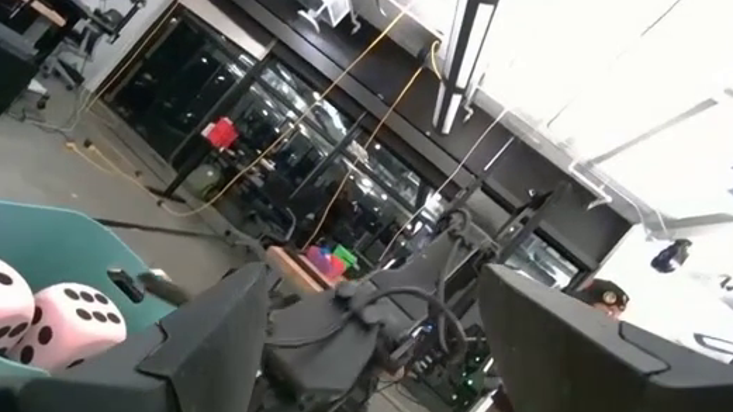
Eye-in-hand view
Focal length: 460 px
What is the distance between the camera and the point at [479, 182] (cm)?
491
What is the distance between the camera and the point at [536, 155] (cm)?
497
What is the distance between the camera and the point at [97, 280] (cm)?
51
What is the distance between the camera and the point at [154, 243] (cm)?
331
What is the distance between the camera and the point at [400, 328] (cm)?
36
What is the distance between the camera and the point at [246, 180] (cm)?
476
